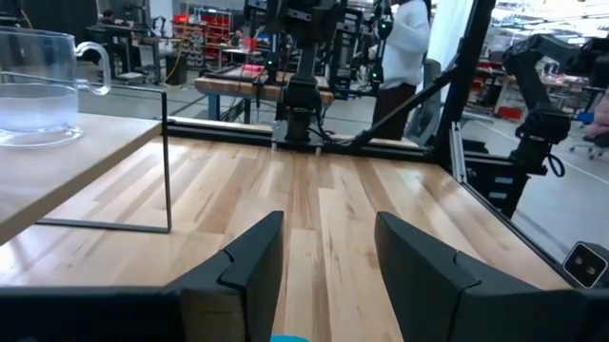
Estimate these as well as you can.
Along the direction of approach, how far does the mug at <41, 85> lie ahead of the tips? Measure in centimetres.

Estimated 15.4 centimetres.

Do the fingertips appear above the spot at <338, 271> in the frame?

Yes.

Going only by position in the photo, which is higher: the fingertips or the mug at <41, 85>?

In the photo, the mug at <41, 85> appears higher than the fingertips.

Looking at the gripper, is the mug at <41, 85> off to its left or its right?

I'd say left.

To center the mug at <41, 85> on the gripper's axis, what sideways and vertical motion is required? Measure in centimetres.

Move the gripper 22.1 centimetres to the left and 3.9 centimetres up.

